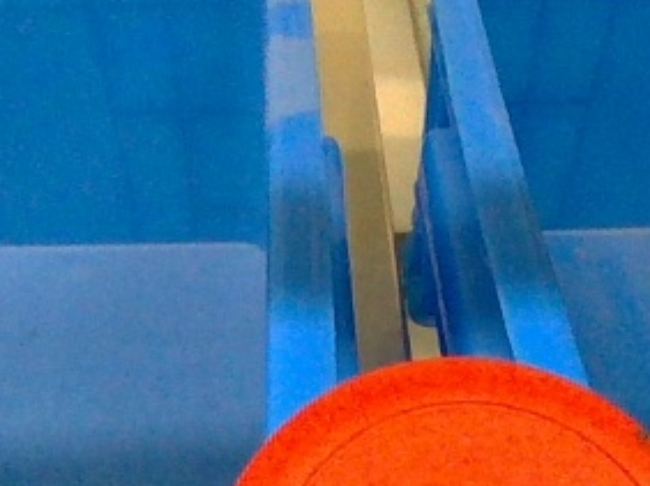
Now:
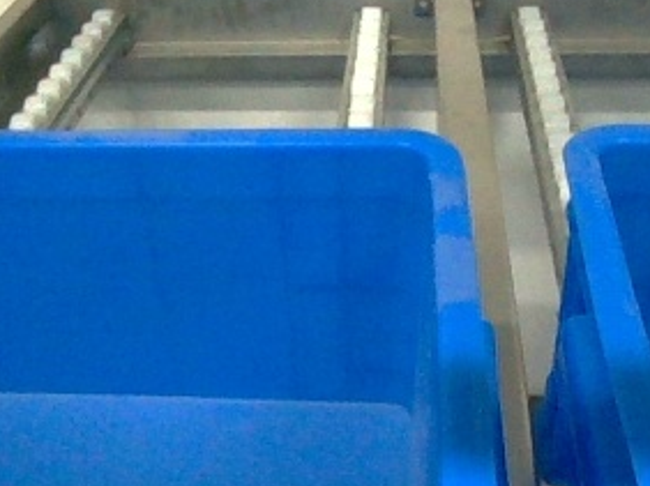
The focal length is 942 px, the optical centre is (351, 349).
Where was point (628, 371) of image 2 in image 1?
[493, 189]
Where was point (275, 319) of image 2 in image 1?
[101, 151]
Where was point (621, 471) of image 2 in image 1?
[484, 299]
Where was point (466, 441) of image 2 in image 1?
[300, 271]
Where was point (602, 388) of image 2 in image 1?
[465, 210]
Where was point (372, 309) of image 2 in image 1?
[211, 136]
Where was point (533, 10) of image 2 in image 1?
out of view
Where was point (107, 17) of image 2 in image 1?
out of view
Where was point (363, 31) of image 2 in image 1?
out of view
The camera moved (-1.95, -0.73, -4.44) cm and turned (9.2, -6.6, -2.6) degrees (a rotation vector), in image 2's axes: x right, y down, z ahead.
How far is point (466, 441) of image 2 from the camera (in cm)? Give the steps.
Match in image 1: (300, 271)
Lens distortion: small
Corrected for the turn = (300, 271) rotated by (-9.2, 6.6, 2.6) degrees = (409, 423)
Shift in x = 409 − 466 = -57 px
Pixels from centre = 409 − 351 = 58 px
Depth = (focal length × move right − pixels from centre × move ahead) / shift = (942 × (-1.95) − 58 × (-4.44)) / (-57) = (-1836.9 − (-257.52)) / (-57) = -1579.38 / (-57) = 27.7 cm
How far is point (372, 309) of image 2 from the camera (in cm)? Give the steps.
Match in image 1: (211, 136)
Lens distortion: small
Corrected for the turn = (211, 136) rotated by (-9.2, 6.6, 2.6) degrees = (329, 289)
Shift in x = 329 − 372 = -43 px
Pixels from centre = 329 − 351 = -22 px
Depth = (focal length × move right − pixels from centre × move ahead) / shift = (942 × (-1.95) − (-22) × (-4.44)) / (-43) = (-1836.9 − 97.68) / (-43) = -1934.58 / (-43) = 45.0 cm
